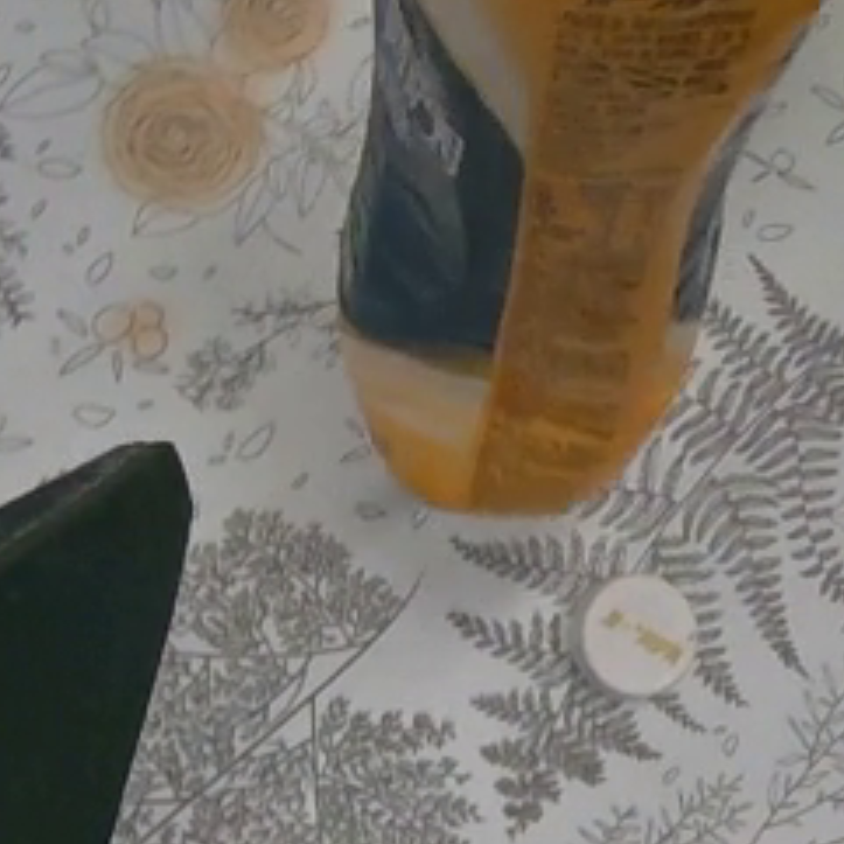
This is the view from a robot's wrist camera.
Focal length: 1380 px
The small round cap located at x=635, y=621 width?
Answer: roughly 1 inch
